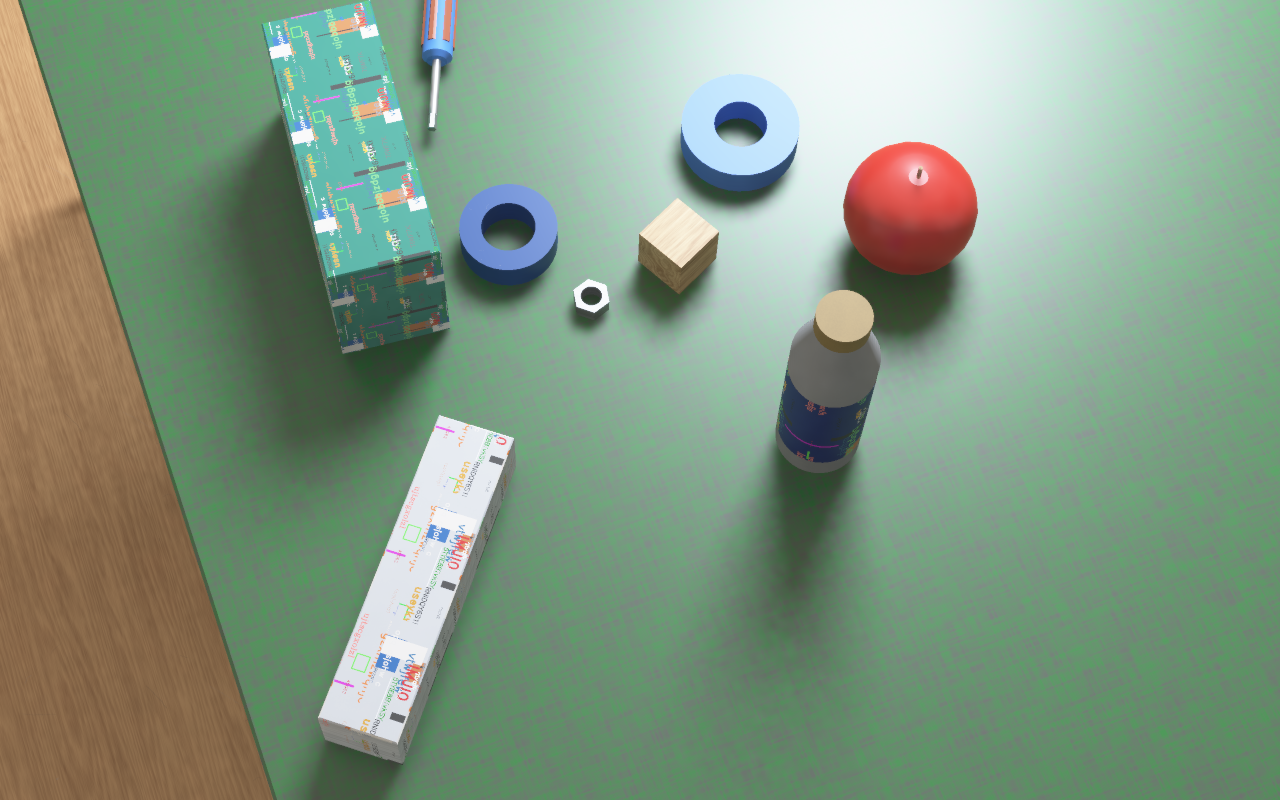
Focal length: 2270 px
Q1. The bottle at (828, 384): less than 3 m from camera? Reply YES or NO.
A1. YES.

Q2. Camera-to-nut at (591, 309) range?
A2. 1.32 m.

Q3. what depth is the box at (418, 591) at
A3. 1.21 m.

